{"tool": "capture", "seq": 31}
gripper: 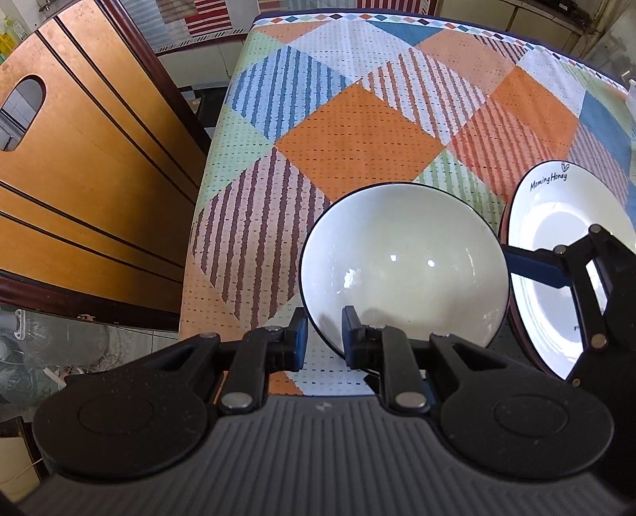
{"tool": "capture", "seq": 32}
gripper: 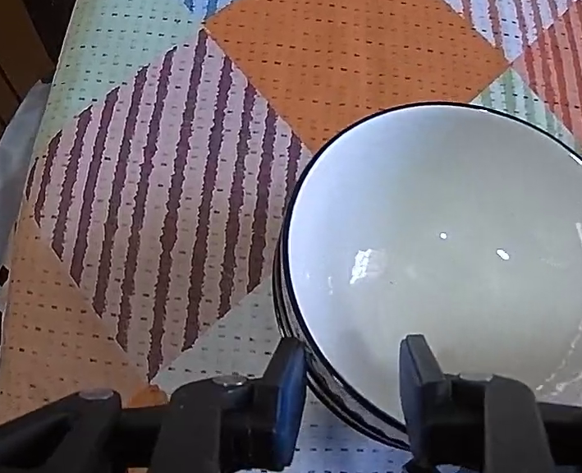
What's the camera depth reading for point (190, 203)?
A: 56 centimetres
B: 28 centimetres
B
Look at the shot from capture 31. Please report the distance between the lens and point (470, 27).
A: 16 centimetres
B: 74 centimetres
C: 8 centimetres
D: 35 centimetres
D
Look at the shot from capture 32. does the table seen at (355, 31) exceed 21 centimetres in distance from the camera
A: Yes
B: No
A
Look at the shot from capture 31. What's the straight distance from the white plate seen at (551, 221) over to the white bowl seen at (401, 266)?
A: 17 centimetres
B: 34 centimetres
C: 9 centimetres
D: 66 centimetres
A
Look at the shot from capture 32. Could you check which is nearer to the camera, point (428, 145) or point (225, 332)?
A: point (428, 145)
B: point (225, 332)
A
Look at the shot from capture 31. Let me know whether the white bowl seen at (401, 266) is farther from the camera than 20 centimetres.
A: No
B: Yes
A
